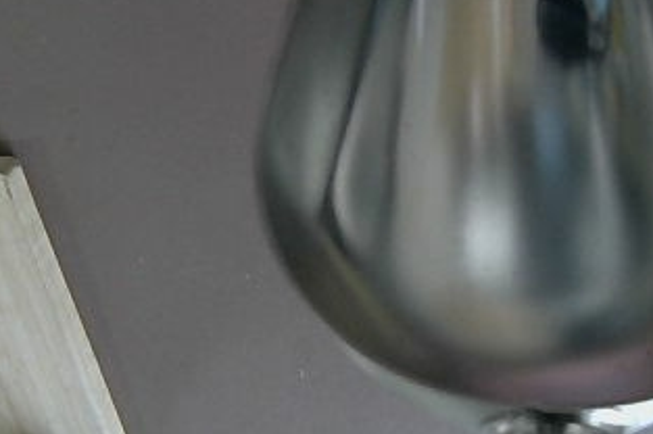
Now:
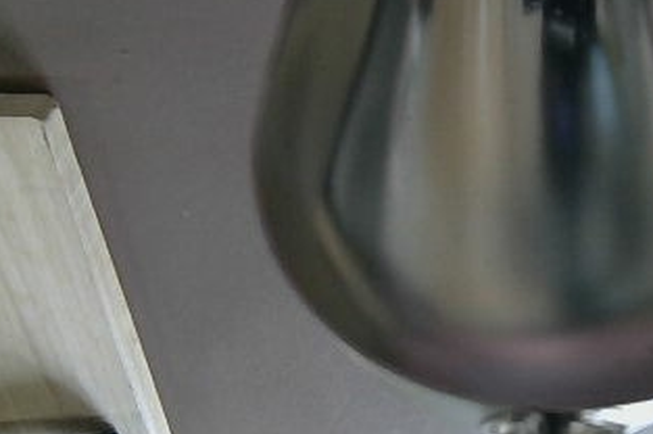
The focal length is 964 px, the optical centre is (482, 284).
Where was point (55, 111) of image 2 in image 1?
[17, 168]
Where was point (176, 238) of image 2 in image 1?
[134, 285]
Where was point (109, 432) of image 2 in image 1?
out of view
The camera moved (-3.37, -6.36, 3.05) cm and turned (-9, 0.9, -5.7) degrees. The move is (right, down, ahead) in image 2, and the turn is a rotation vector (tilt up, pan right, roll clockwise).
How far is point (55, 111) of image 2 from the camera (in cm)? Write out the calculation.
Same point in image 1: (17, 168)
Lens distortion: small
Without the rotation = (17, 168) rotated by (9, -0.9, 5.7) degrees = (3, -40)
Disparity in y = -40 − 111 = -151 px
Pixels from centre = -40 − 284 = -324 px
Depth = (focal length × move down − pixels from centre × move ahead) / disparity = (964 × (-6.36) − (-324) × 3.05) / (-151) = (-6131.04 − (-988.2)) / (-151) = -5142.84 / (-151) = 34.1 cm
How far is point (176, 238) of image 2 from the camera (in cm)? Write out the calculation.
Same point in image 1: (134, 285)
Lens distortion: small
Without the rotation = (134, 285) rotated by (9, -0.9, 5.7) degrees = (121, 96)
Disparity in y = 96 − 238 = -142 px
Pixels from centre = 96 − 284 = -188 px
Depth = (focal length × move down − pixels from centre × move ahead) / disparity = (964 × (-6.36) − (-188) × 3.05) / (-142) = (-6131.04 − (-573.4)) / (-142) = -5557.64 / (-142) = 39.1 cm
